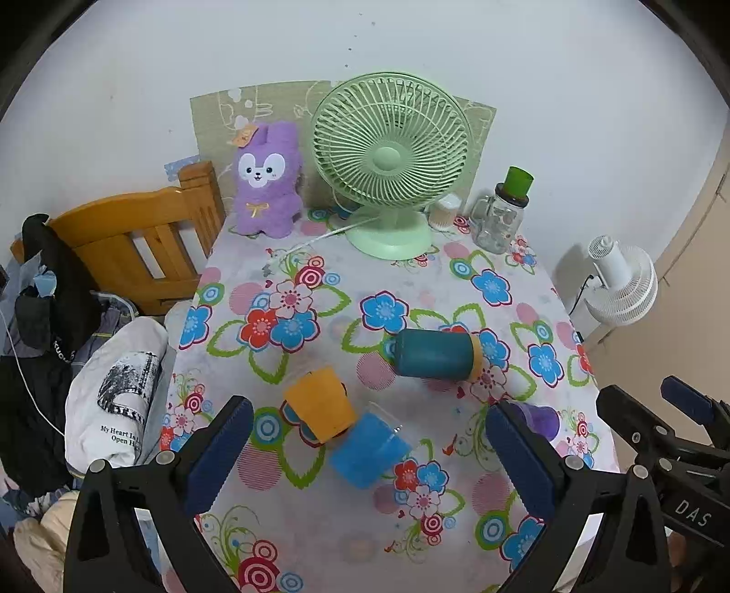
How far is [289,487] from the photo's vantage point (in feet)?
0.902

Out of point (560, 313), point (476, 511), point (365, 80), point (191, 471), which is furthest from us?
point (560, 313)

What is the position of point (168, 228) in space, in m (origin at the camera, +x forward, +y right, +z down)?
(0.514, -0.470, -0.210)

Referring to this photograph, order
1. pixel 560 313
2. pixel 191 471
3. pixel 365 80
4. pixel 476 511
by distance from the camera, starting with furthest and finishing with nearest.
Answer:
1. pixel 560 313
2. pixel 476 511
3. pixel 365 80
4. pixel 191 471

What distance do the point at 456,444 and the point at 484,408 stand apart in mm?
68

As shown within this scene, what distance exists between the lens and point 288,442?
12.12 inches

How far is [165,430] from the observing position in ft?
0.938

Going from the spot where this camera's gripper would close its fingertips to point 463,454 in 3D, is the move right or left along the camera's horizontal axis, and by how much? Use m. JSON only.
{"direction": "right", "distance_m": 0.123}

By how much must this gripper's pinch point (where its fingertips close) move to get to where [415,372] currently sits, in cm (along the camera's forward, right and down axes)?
(21.4, 6.0, 3.4)

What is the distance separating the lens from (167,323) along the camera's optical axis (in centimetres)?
57.5

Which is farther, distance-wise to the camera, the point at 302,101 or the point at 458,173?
the point at 302,101

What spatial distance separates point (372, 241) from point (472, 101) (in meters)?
0.360

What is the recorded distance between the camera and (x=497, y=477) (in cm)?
29.6

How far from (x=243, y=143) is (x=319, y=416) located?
468mm

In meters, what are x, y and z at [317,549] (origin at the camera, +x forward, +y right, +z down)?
(0.234, -0.057, 0.262)

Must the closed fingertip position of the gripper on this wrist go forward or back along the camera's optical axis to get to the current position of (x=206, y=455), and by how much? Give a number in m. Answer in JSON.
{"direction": "back", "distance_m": 0.061}

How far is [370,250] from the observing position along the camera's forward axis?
1.654 feet

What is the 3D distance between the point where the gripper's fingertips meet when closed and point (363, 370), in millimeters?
246

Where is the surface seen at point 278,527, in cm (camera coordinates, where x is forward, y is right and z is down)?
(24.5, -10.2, 24.0)

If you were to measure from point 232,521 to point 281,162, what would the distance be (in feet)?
1.791

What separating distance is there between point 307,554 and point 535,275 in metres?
0.643

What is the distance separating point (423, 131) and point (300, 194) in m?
0.358

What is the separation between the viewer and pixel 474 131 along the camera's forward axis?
45.4 cm

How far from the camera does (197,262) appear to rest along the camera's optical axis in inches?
25.63

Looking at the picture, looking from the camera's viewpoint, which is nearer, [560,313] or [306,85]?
[306,85]

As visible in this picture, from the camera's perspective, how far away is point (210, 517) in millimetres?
234

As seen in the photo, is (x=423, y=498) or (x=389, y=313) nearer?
(x=423, y=498)
